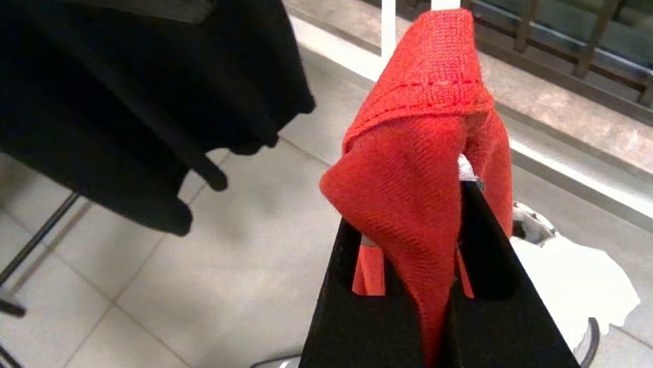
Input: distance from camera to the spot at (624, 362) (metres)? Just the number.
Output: 1.036
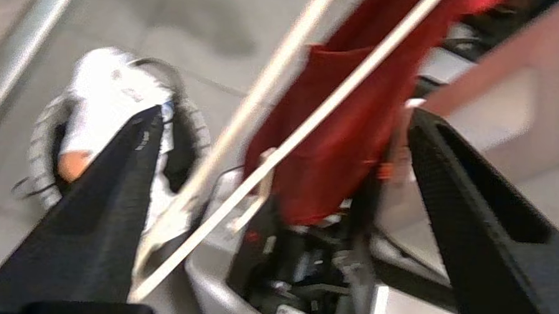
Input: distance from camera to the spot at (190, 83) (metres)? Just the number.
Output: 1.401
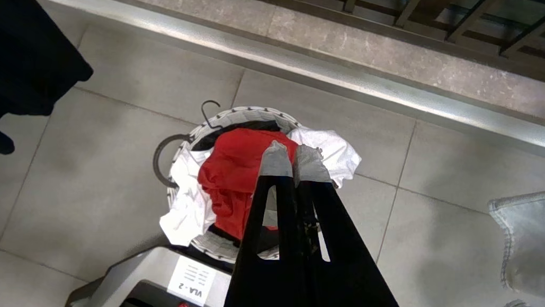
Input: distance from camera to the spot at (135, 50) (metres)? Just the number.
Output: 1.199
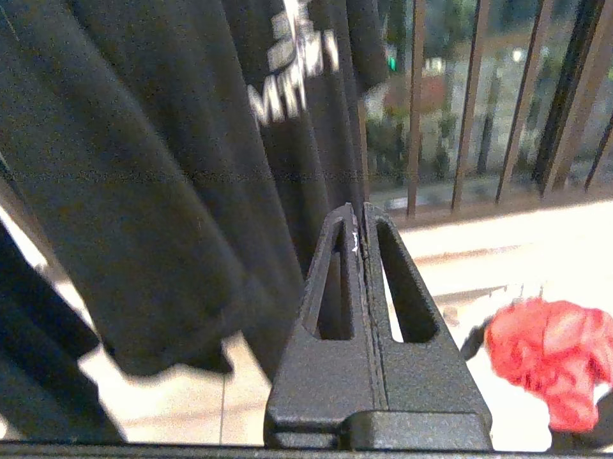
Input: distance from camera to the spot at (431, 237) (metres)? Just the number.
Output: 1.225
